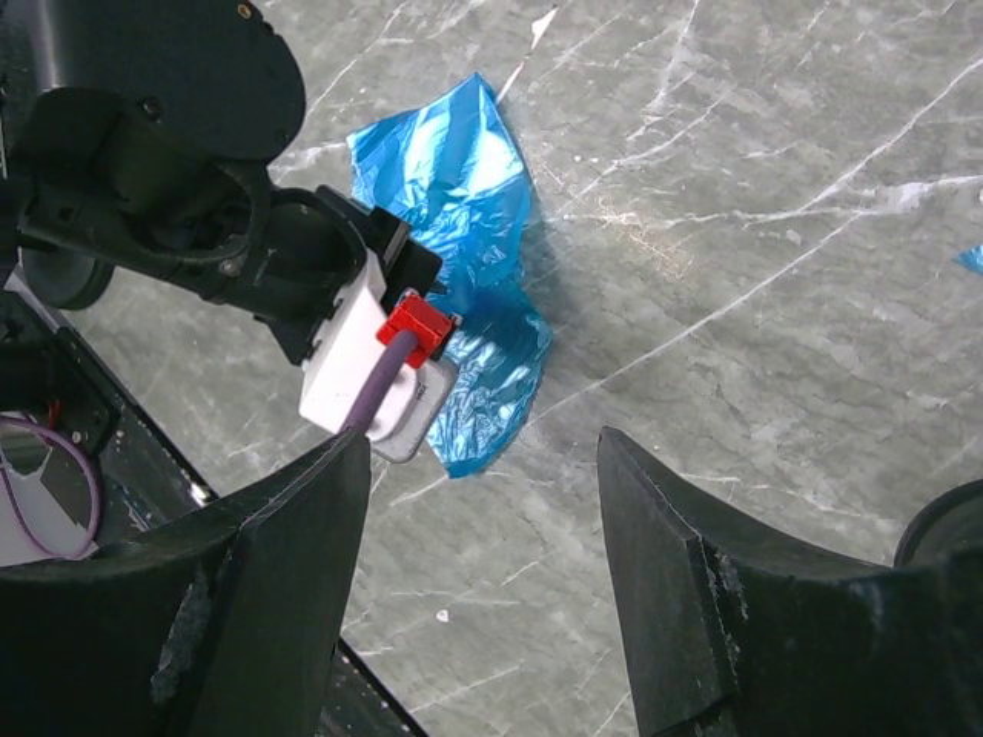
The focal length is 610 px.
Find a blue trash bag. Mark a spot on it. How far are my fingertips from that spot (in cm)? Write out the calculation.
Where the fingertips would meet: at (480, 440), depth ≈ 14.9 cm
Blue trash bag: at (441, 165), depth ≈ 38.8 cm
Forward = object depth − fingertip depth = 38.8 − 14.9 = 23.9 cm
Right of the fingertips ≈ -3.4 cm
Down from the fingertips ≈ -14.7 cm
Distance = √(forward² + right² + down²) = √(23.9² + (-3.4)² + (-14.7)²) = 28.3 cm
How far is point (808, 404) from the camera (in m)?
0.317
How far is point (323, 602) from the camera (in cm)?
11.1
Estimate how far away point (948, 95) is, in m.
0.296
